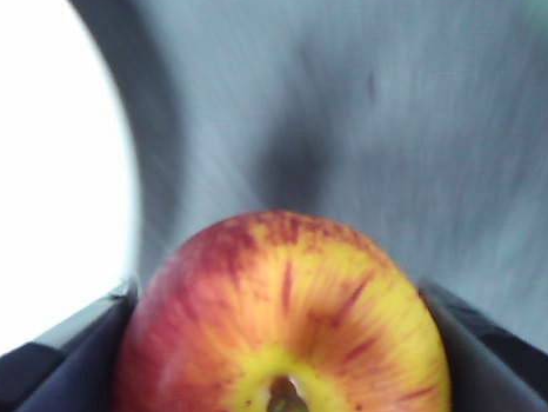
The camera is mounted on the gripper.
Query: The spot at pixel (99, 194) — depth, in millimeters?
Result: ~167 millimeters
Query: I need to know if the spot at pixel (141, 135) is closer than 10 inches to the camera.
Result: yes
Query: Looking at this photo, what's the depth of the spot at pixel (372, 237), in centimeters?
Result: ~18.6 centimeters
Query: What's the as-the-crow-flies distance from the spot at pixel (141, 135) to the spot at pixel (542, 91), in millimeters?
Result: ~137 millimeters
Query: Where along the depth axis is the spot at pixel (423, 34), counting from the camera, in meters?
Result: ~0.176 meters
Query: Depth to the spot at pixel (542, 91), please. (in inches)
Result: ~6.9 inches
